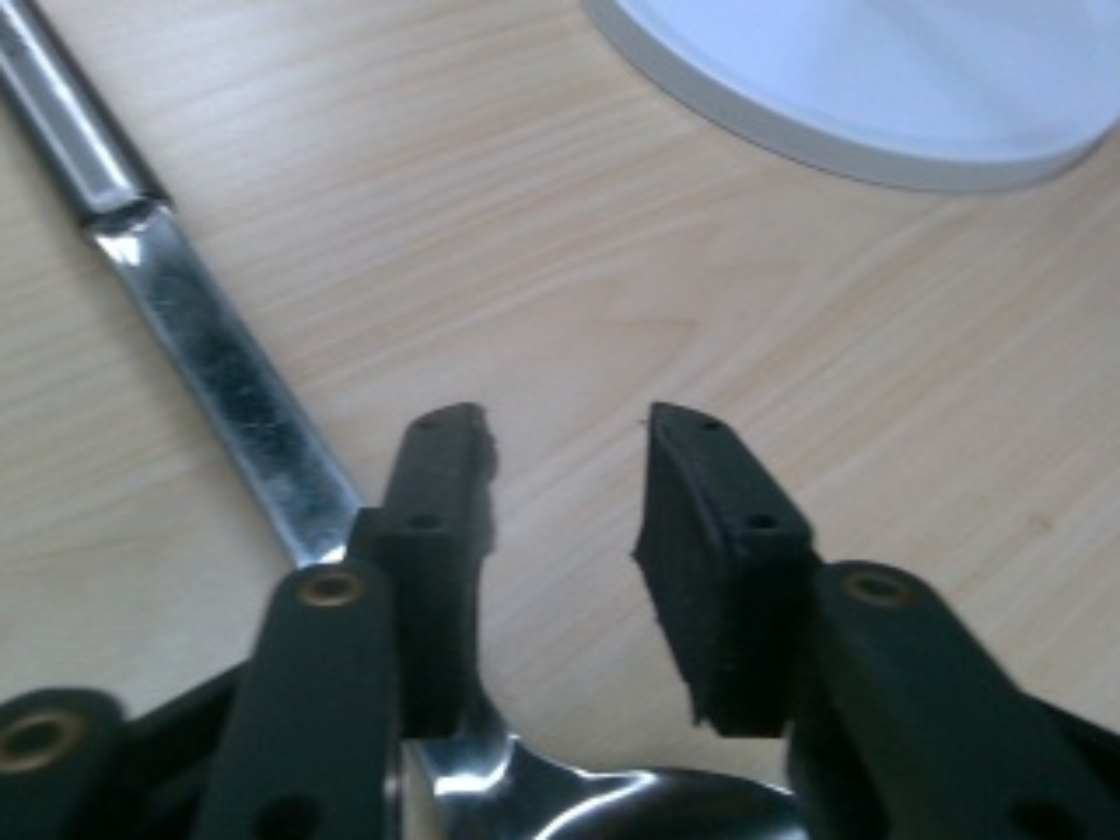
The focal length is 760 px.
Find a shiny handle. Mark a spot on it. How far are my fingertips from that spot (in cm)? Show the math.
Where the fingertips would meet: pixel (555, 470), depth ≈ 11.4 cm
Shiny handle: pixel (99, 173), depth ≈ 17.4 cm
Ahead = object depth - fingertip depth = 17.4 - 11.4 = 6.0 cm
Right of the fingertips ≈ -10.0 cm
Down from the fingertips ≈ -6.5 cm
Straight-line distance = sqrt(ahead^2 + right^2 + down^2) = sqrt(6.0^2 + (-10.0)^2 + (-6.5)^2) = 13.4 cm
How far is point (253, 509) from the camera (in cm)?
15.7
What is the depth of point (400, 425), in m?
0.171
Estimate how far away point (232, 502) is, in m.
0.157
